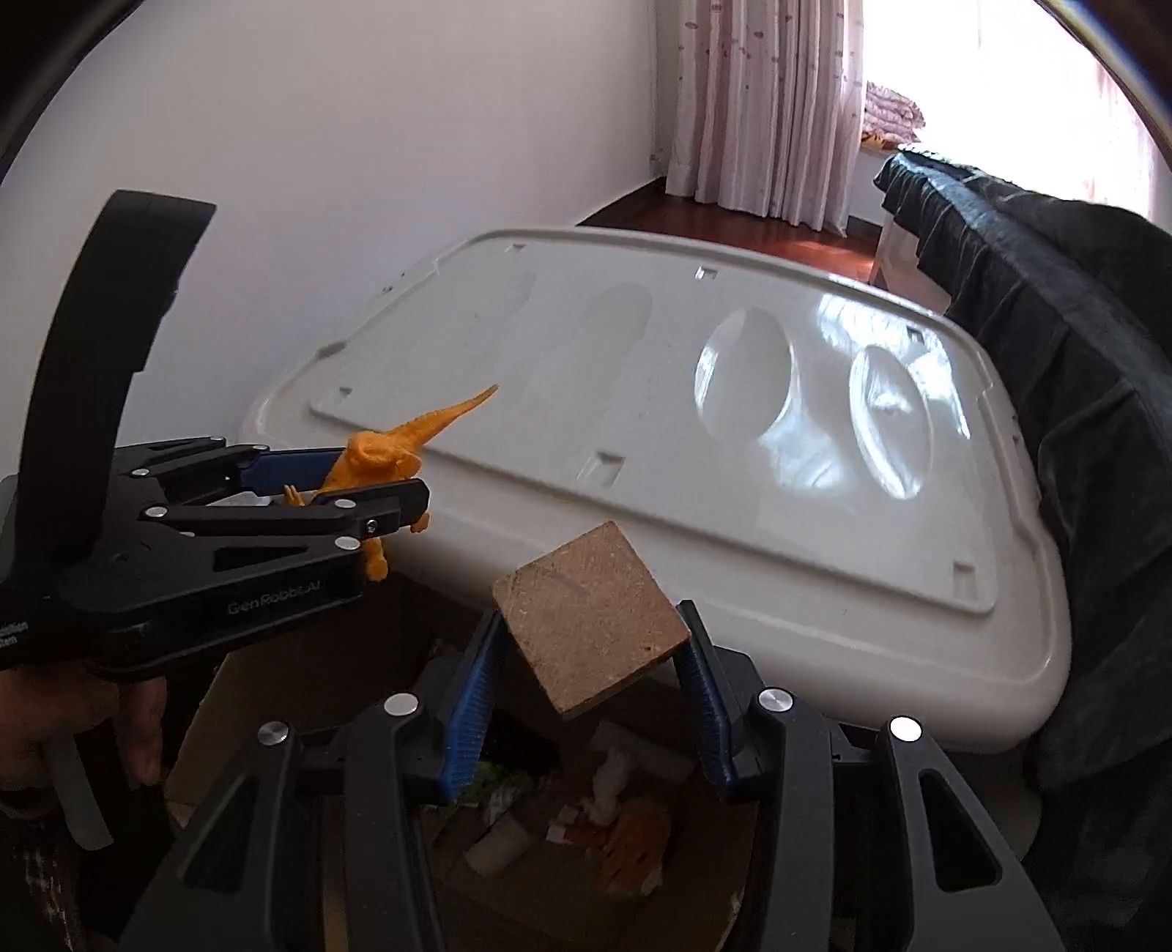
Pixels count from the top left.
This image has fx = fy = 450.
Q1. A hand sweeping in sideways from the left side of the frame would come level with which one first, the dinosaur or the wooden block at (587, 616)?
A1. the dinosaur

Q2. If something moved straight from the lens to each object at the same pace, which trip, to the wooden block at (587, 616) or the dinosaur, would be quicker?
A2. the wooden block

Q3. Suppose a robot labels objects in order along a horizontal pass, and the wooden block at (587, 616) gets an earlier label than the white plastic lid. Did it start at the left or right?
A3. left

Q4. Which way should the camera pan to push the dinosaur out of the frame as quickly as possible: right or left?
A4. right

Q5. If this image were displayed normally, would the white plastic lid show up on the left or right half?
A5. right

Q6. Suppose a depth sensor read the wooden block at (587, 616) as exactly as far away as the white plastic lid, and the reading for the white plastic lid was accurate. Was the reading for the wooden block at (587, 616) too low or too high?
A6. too high

